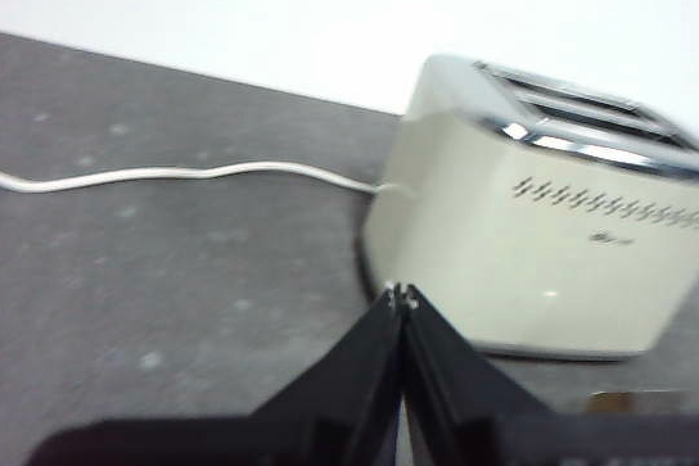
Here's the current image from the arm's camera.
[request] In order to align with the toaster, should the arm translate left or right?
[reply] right
